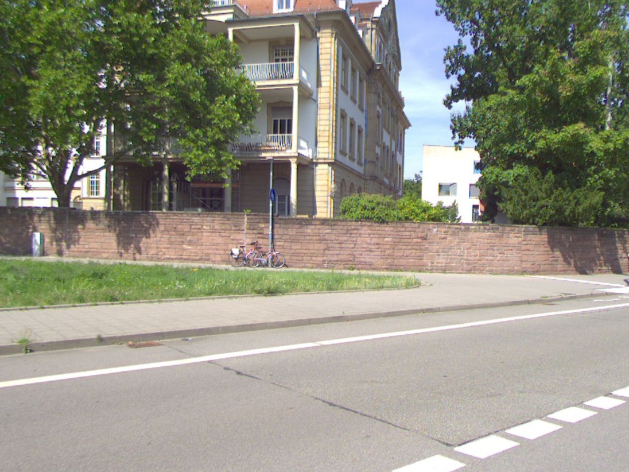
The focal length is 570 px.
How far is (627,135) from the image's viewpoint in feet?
84.2

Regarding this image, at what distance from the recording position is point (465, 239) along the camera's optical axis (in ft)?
85.2

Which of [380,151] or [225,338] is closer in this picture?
[225,338]

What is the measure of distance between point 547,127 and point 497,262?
427 inches

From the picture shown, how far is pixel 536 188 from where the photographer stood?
26.8m

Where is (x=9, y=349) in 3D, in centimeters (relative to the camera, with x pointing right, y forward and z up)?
(-409, 764, -147)

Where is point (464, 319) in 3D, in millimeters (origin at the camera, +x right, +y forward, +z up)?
(3130, 11840, -1679)

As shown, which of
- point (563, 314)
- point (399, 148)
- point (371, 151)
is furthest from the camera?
point (399, 148)

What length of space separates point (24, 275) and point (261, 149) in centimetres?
2490

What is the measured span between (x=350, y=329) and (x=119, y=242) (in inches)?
762

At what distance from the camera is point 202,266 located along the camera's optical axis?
871 inches

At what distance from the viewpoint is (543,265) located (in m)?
27.4

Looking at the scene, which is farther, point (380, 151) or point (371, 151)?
point (380, 151)

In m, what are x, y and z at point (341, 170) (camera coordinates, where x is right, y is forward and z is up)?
(1.86, 39.56, 4.36)

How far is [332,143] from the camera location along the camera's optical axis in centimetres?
3743

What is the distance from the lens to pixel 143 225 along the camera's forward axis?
2654 centimetres

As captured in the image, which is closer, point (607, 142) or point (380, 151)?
point (607, 142)

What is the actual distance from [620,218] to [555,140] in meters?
12.1

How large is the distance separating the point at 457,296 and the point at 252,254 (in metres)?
11.9

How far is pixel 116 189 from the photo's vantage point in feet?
137

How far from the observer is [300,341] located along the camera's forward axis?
29.0 feet

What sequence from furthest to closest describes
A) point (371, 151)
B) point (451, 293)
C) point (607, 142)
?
point (371, 151) > point (607, 142) > point (451, 293)

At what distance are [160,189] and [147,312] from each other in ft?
94.6
